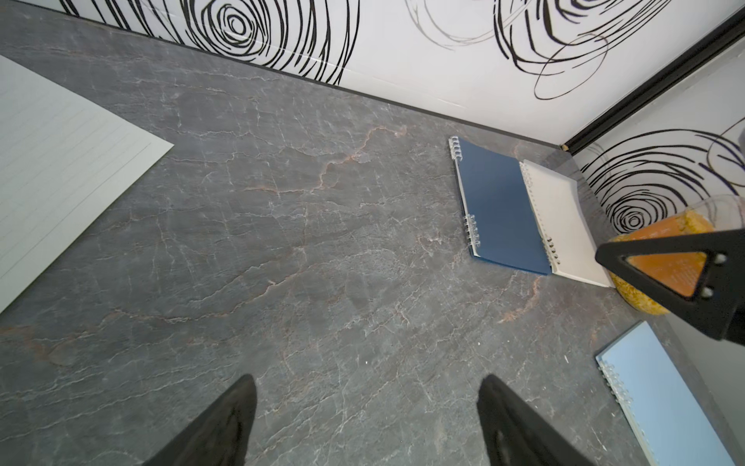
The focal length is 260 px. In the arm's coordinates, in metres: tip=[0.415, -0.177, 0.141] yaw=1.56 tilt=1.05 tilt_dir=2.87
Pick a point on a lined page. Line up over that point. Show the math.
Lined page: pixel (73, 154)
Where the gripper would land: (299, 389)
Error right in the picture: about -0.198 m
Error up in the picture: about 0.152 m
Picture right, in the arm's axes = (cos(yaw), sin(yaw)) = (cos(1.56), sin(1.56)) = (0.011, 1.000)
Picture up, in the arm's axes = (-sin(yaw), cos(yaw)) = (-1.000, 0.011)
Move = error right * picture right + error up * picture up = -0.198 * (0.011, 1.000) + 0.152 * (-1.000, 0.011) = (-0.154, -0.196) m
Goal = tip + move = (0.415, -0.177) + (-0.154, -0.196) = (0.261, -0.373) m
Distance to move = sqrt((-0.154)^2 + (-0.196)^2) = 0.249 m
Lined up already (within 0.02 m)? 0.249 >= 0.02, so no
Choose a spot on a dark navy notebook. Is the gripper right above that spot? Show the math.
Dark navy notebook: pixel (505, 240)
Where the gripper would land: (299, 389)
Error right in the picture: about 0.275 m
Error up in the picture: about 0.180 m
Picture right, in the arm's axes = (cos(yaw), sin(yaw)) = (cos(1.56), sin(1.56)) = (0.011, 1.000)
Picture up, in the arm's axes = (-sin(yaw), cos(yaw)) = (-1.000, 0.011)
Move = error right * picture right + error up * picture up = 0.275 * (0.011, 1.000) + 0.180 * (-1.000, 0.011) = (-0.177, 0.277) m
Goal = tip + move = (0.415, -0.177) + (-0.177, 0.277) = (0.238, 0.100) m
Distance to move = sqrt((-0.177)^2 + 0.277^2) = 0.329 m
Lined up (within 0.02 m)? 0.329 >= 0.02, so no
